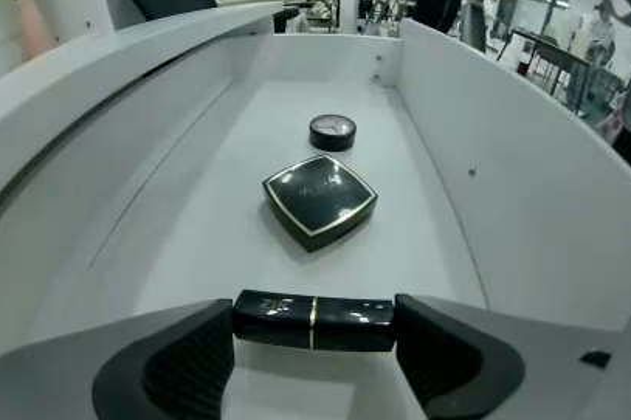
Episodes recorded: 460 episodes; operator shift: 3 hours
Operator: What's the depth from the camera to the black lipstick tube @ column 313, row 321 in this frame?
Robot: Roughly 97 mm
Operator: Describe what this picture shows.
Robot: A gripper holds a glossy black tube with a gold band over a white drawer-like space, where a black squarish case with a gold-coloured edge and a small round black item lie.
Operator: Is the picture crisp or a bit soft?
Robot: It is a bit soft, with fine details such as lettering hard to read.
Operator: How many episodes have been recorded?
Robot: 460 episodes
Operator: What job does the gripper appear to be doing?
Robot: It seems to be picking up or putting down a cosmetic item in a white drawer or tray.
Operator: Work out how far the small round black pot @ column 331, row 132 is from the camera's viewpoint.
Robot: Roughly 227 mm
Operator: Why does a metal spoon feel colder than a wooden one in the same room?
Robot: Metal conducts heat away from your hand faster than wood does.
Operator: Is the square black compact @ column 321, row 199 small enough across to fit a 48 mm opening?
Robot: No
